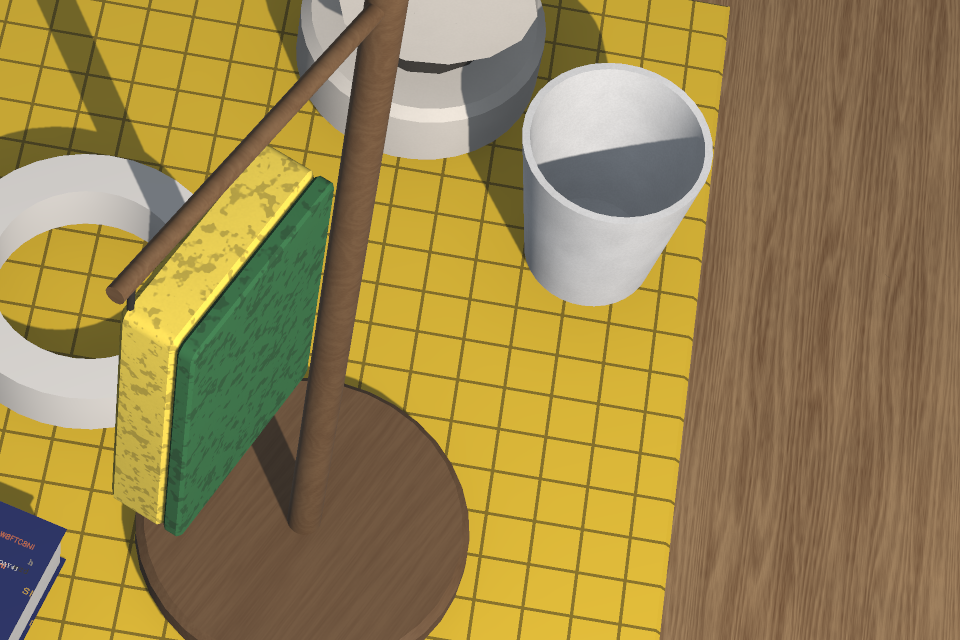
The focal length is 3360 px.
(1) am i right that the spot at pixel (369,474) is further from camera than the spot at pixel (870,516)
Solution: Nope.
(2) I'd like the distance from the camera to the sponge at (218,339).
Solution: 3.0 feet.
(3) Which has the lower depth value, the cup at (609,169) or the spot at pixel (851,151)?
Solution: The cup at (609,169).
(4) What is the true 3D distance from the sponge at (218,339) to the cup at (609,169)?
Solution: 1.5 feet.
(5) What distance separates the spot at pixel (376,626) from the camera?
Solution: 4.1 feet.
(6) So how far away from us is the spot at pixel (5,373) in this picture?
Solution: 4.2 feet.
